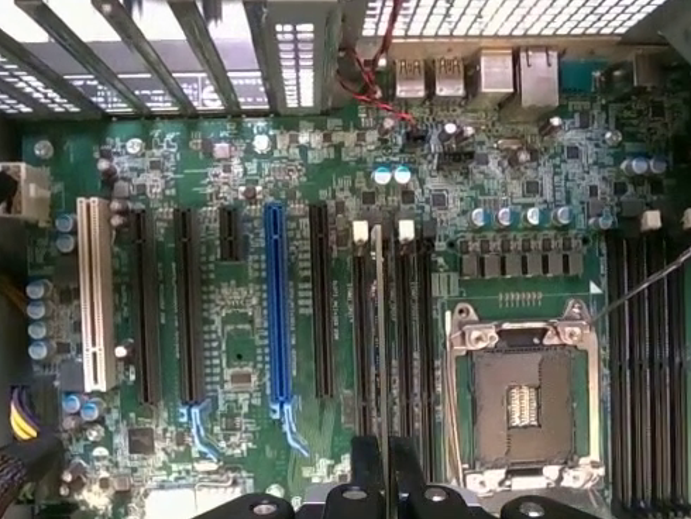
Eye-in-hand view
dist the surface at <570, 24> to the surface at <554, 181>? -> It's about 7.4 cm.
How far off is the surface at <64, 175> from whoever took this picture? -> The camera is 25.7 cm from the surface at <64, 175>.
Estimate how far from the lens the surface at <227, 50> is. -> It's roughly 19.0 cm from the lens.
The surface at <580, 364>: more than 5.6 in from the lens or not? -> Yep
